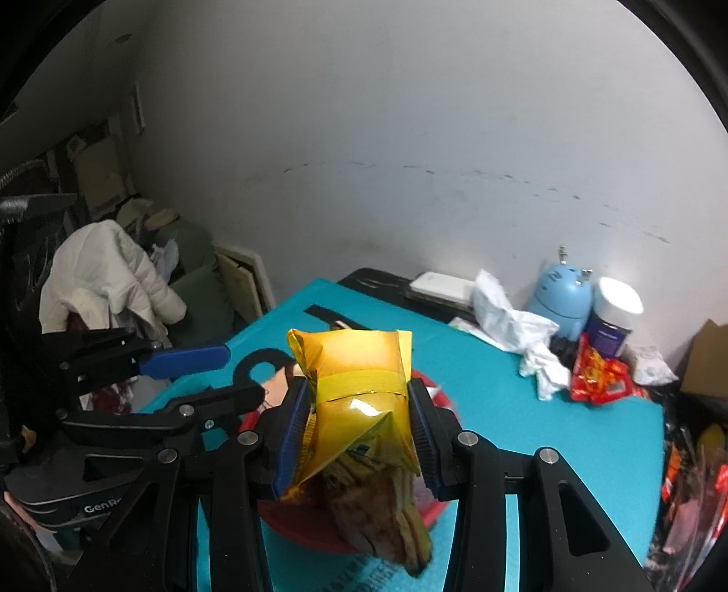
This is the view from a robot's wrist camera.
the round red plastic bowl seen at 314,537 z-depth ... 13.4 cm
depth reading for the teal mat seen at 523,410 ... 24.5 cm
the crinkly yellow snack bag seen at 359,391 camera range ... 9.5 cm
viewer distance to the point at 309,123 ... 44.3 cm
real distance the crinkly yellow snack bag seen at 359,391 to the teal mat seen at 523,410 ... 24.1 cm
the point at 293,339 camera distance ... 12.4 cm
